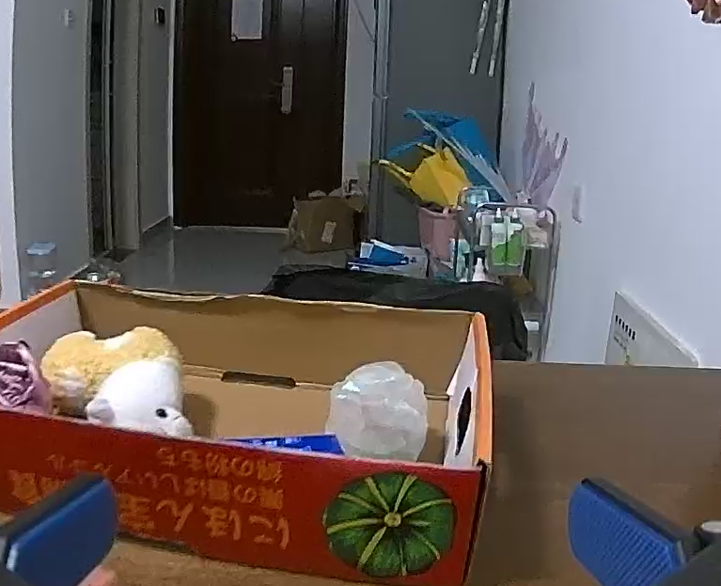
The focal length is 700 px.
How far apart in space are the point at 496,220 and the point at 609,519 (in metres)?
1.856

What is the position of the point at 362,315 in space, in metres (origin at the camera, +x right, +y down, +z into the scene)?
(0.001, 0.017, 0.513)

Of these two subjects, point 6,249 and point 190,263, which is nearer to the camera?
point 6,249

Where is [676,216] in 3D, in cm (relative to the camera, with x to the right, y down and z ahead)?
(58.7, -14.5, 120.6)

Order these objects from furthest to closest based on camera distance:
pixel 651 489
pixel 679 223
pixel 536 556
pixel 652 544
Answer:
pixel 679 223, pixel 651 489, pixel 536 556, pixel 652 544

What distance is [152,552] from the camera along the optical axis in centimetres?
32.3

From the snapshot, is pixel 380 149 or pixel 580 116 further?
pixel 380 149

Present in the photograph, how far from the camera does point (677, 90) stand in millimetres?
1187

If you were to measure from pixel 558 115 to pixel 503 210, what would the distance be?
358mm

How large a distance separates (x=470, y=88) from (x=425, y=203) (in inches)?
24.52

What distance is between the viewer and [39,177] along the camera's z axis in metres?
2.834

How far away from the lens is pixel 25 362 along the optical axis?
1.294 feet

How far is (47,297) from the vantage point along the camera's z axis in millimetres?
502

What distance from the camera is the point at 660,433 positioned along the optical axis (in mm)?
478

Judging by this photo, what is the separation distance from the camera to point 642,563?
0.104 m

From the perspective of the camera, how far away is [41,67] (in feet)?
8.947

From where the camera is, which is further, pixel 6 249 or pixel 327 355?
pixel 6 249

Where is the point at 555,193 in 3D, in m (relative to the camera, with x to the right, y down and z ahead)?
(0.587, -0.303, 2.050)

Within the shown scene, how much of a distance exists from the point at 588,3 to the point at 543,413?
1556mm

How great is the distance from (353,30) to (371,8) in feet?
0.636

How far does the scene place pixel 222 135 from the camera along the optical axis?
15.485ft

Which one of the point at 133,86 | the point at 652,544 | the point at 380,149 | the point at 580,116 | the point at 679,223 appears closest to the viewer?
the point at 652,544

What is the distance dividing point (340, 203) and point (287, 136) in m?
0.774
